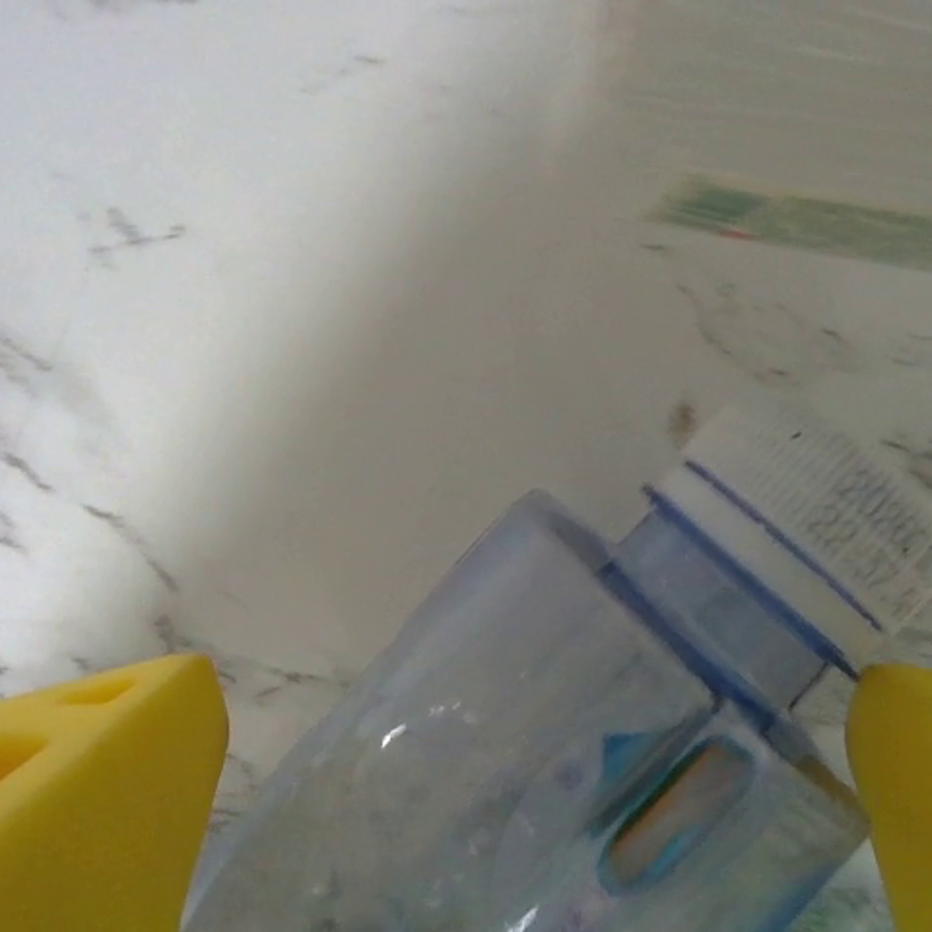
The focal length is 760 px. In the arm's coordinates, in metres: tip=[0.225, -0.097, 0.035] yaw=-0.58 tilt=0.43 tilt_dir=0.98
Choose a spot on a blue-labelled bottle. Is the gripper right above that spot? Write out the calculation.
Blue-labelled bottle: pixel (571, 752)
Going straight down, the gripper lands at: (535, 699)
Gap right in the picture ≈ 0.004 m
Gap up in the picture ≈ -0.001 m
Picture right, in the arm's axes = (cos(yaw), sin(yaw)) = (cos(-0.58), sin(-0.58)) = (0.836, -0.548)
Picture up, in the arm's axes = (-sin(yaw), cos(yaw)) = (0.548, 0.836)
Move = gap right * picture right + gap up * picture up = 0.004 * (0.836, -0.548) + (-0.001) * (0.548, 0.836) = (0.003, -0.003) m
Target = tip + move = (0.225, -0.097) + (0.003, -0.003) = (0.228, -0.100) m
Length of the move = sqrt(0.003^2 + (-0.003)^2) = 0.004 m
Lined up (within 0.02 m)? 0.004 < 0.02, so yes
